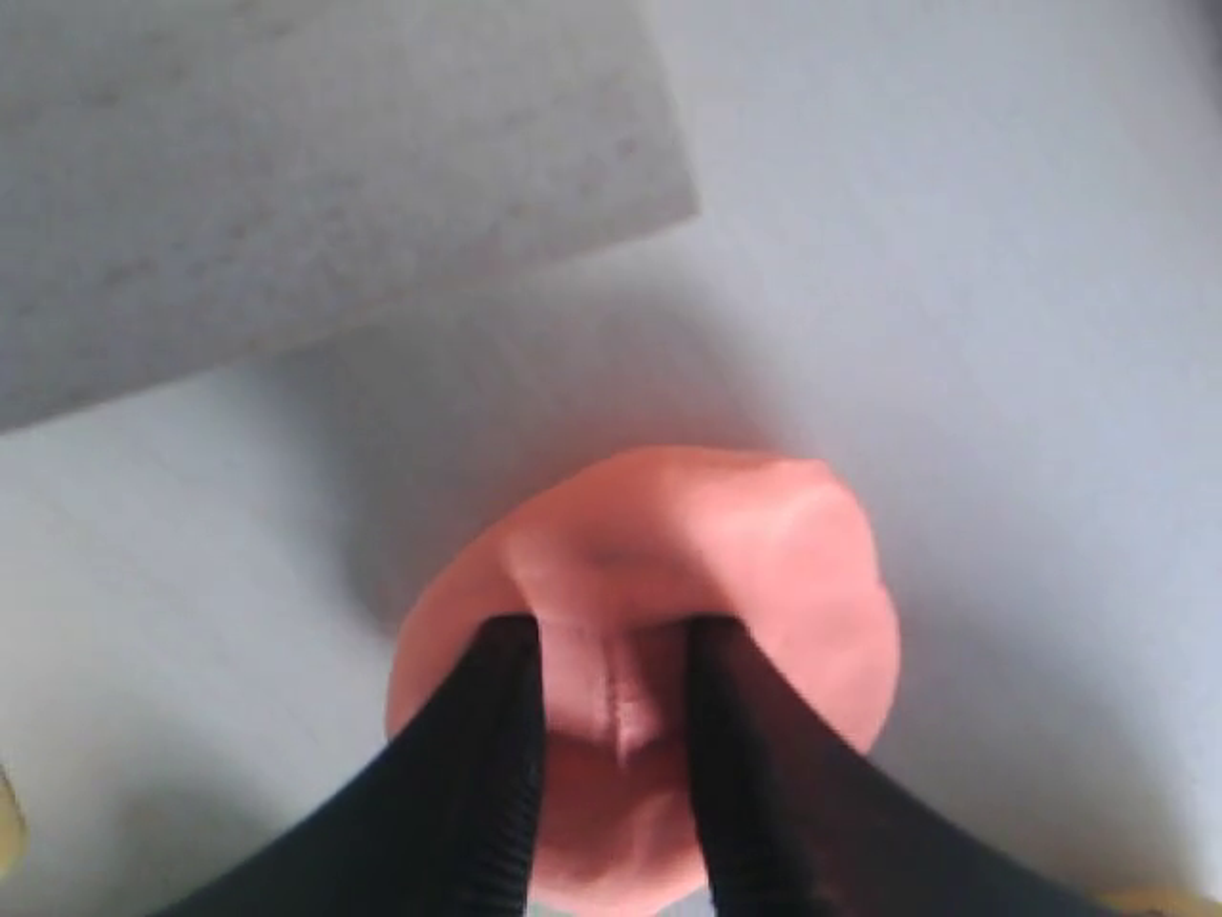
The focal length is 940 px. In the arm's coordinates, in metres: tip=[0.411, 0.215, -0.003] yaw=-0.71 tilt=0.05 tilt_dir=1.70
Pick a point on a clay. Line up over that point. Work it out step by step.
Clay: pixel (764, 554)
Where the gripper would land: (620, 686)
Offset right in the picture ≈ 0.017 m
Offset up in the picture ≈ 0.019 m
Picture right, in the arm's axes = (cos(yaw), sin(yaw)) = (cos(-0.71), sin(-0.71)) = (0.758, -0.652)
Picture up, in the arm's axes = (-sin(yaw), cos(yaw)) = (0.652, 0.758)
Move = offset right · picture right + offset up · picture up = 0.017 · (0.758, -0.652) + 0.019 · (0.652, 0.758) = (0.025, 0.003) m
Goal = tip + move = (0.411, 0.215) + (0.025, 0.003) = (0.436, 0.218) m
Distance to move = √(0.025² + 0.003²) = 0.025 m
Lined up already (within 0.02 m)? 0.025 ≥ 0.02, so no
